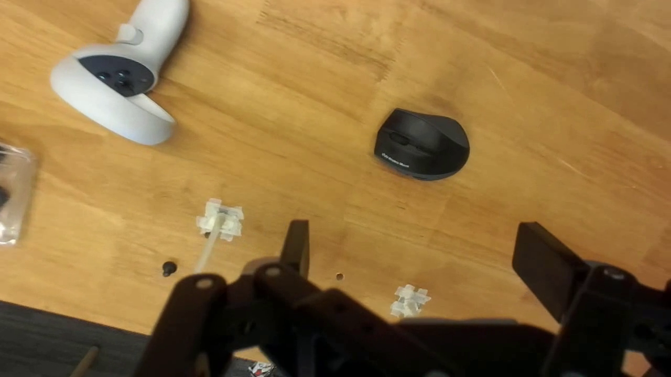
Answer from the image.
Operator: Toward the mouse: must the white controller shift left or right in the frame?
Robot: Right.
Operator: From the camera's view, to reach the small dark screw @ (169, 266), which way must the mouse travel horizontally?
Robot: Left.
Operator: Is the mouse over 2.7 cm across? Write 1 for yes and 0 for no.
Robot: 1
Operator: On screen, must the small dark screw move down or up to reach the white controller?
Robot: Up.
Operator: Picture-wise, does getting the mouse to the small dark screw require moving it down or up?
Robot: Down.
